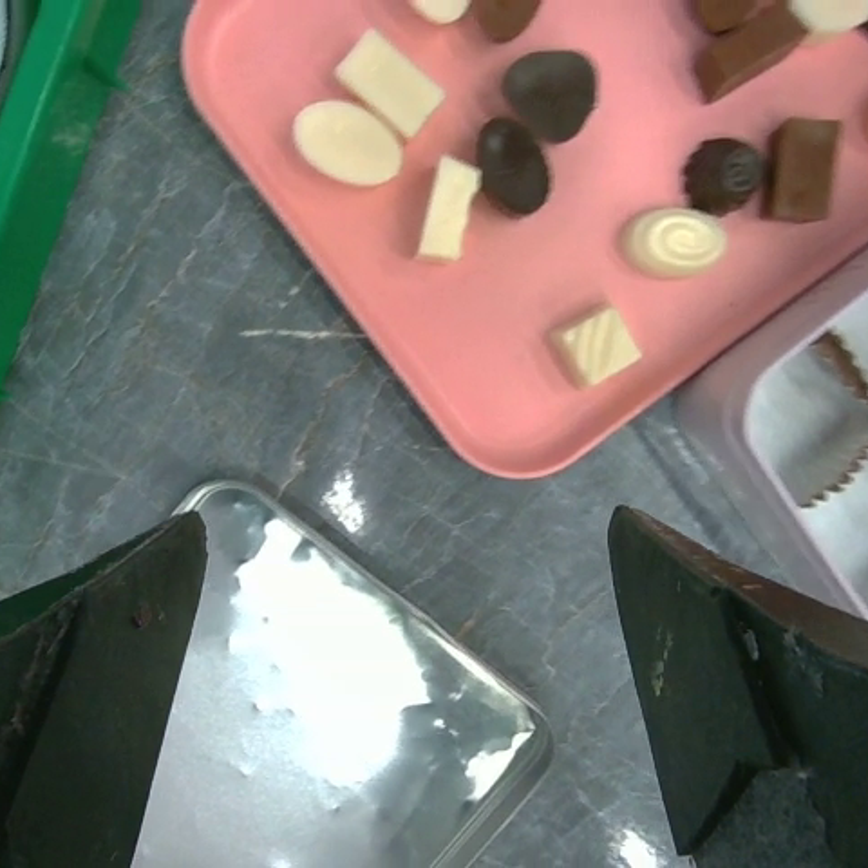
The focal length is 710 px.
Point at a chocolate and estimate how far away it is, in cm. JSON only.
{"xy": [550, 85], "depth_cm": 25.1}
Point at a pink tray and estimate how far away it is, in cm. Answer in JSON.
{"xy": [462, 326], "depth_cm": 27.7}
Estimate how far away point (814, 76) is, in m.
0.269
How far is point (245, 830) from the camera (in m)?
0.302
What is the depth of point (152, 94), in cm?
26.9
